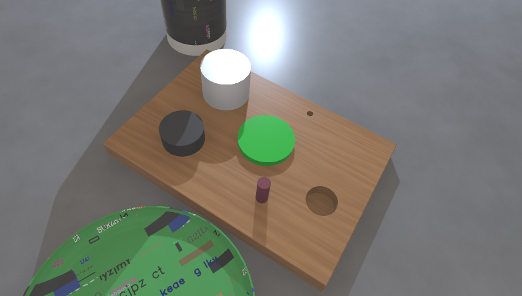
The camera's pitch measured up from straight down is 34°.
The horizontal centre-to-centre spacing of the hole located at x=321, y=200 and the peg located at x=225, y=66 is 140 millimetres.
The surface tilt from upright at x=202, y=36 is 0°.
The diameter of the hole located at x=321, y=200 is 26 millimetres.
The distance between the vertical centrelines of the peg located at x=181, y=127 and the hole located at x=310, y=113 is 120 millimetres.
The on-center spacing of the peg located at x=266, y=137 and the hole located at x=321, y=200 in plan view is 72 millimetres.
